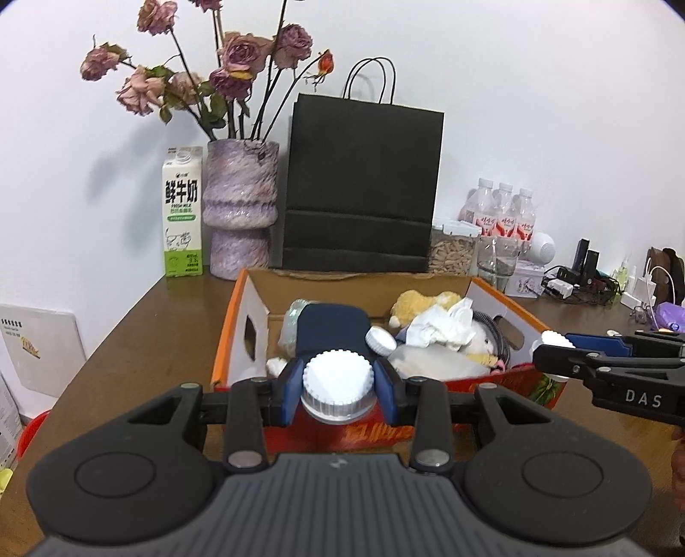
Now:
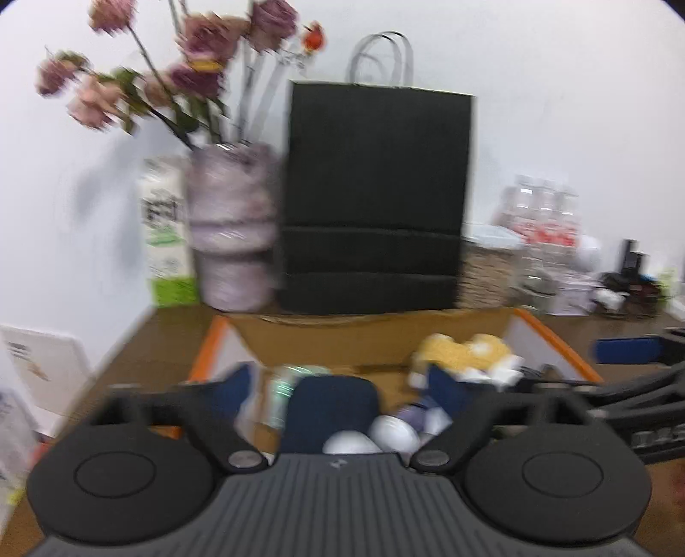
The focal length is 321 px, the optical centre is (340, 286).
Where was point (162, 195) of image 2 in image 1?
[185, 178]
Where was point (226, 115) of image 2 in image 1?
[247, 115]
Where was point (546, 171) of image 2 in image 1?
[506, 176]
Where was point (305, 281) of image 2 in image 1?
[301, 256]
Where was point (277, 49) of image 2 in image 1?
[295, 68]
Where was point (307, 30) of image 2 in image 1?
[321, 56]
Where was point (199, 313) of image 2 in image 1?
[203, 282]
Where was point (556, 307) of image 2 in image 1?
[512, 289]
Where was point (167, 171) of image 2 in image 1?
[189, 158]
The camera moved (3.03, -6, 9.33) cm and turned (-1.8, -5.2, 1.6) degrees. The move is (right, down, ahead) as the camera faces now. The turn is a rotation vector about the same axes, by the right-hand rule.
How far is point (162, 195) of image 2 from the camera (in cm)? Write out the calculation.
Same point in image 1: (185, 178)
Lens distortion: too large to triangulate
Estimated depth ≈ 40.2 cm
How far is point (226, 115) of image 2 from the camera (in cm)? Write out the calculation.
Same point in image 1: (247, 115)
Lens distortion: too large to triangulate
Estimated depth ≈ 32.9 cm
